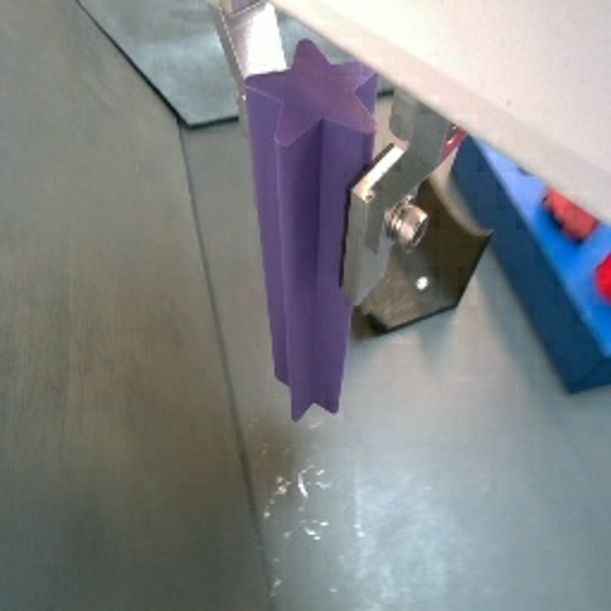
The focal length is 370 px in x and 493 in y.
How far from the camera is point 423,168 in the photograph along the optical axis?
0.322ft

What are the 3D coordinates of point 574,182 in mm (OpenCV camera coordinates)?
(46, -15, 61)

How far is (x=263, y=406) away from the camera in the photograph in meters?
0.304

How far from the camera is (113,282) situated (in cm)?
26.3

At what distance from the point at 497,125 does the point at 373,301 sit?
0.271m

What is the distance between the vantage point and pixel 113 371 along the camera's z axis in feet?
0.750

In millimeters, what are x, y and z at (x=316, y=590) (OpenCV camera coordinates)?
(12, 143, 246)

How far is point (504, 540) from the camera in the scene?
0.866ft

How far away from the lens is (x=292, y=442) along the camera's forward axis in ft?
0.957

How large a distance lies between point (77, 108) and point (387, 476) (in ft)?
1.154

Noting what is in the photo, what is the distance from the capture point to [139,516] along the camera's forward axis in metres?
0.199

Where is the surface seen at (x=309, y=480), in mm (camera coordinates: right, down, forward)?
(8, 99, 279)

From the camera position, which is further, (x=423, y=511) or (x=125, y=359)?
(x=423, y=511)

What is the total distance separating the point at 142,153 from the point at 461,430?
350 mm

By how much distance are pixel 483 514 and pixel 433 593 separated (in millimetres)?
59

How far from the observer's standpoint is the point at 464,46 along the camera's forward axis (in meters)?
0.062

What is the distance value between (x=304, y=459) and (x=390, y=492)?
0.067m

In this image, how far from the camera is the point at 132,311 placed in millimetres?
263

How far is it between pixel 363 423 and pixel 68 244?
0.238 meters

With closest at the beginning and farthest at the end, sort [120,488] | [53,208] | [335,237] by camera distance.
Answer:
[335,237] < [120,488] < [53,208]

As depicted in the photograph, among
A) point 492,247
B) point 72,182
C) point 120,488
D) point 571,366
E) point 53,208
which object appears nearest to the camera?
point 120,488

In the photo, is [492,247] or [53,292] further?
[492,247]

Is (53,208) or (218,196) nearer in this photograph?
(53,208)
